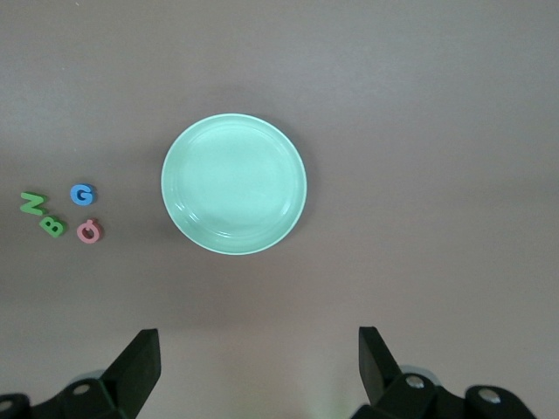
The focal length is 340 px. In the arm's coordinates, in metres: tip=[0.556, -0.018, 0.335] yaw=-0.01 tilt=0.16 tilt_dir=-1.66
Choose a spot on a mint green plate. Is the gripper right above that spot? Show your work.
Mint green plate: pixel (233, 179)
Where the gripper would land: (274, 187)
Error right in the image ~ -0.058 m
Error up in the image ~ 0.013 m
Image right, in the arm's axes = (cos(yaw), sin(yaw)) = (cos(-0.01), sin(-0.01)) = (1.000, -0.010)
Image up, in the arm's axes = (-sin(yaw), cos(yaw)) = (0.010, 1.000)
Move = error right * image right + error up * image up = -0.058 * (1.000, -0.010) + 0.013 * (0.010, 1.000) = (-0.058, 0.014) m
Goal = tip + move = (0.556, -0.018) + (-0.058, 0.014) = (0.498, -0.004) m
Length of the move = sqrt((-0.058)**2 + 0.014**2) = 0.060 m
Lined up (within 0.02 m)? 0.060 >= 0.02, so no
